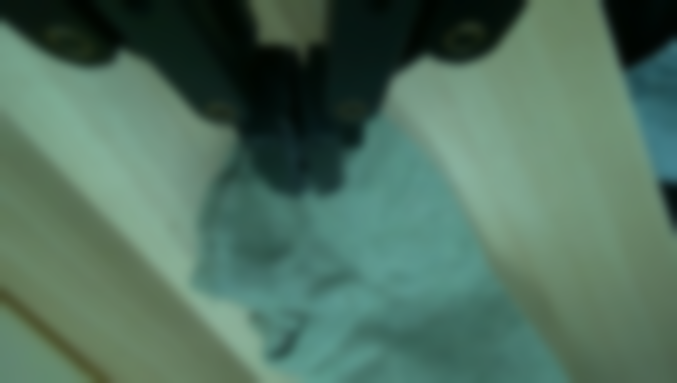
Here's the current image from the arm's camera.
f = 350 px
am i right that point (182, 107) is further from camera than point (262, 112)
Yes
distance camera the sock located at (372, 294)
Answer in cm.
Approx. 11.6 cm
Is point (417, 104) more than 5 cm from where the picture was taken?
Yes
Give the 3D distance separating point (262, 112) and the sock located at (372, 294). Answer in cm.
Approx. 7.5 cm
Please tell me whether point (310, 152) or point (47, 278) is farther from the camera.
Point (47, 278)
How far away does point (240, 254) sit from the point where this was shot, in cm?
Approx. 9.7 cm
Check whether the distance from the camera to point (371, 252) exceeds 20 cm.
No
